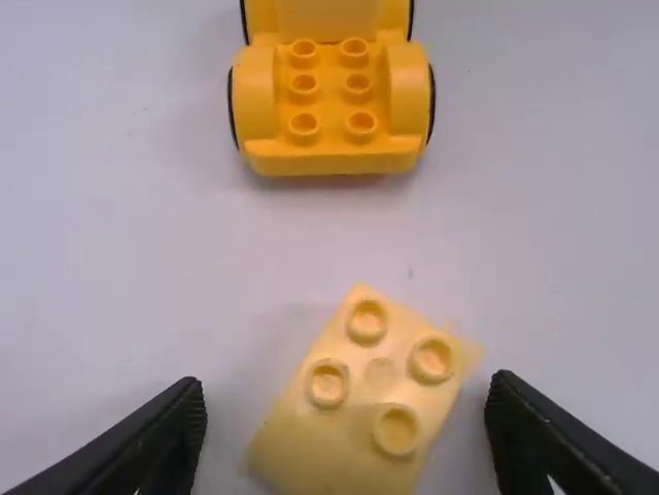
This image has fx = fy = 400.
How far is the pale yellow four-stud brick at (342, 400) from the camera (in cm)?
8.2
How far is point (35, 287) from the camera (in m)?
0.116
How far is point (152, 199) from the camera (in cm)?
13.0
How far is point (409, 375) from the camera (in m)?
0.086
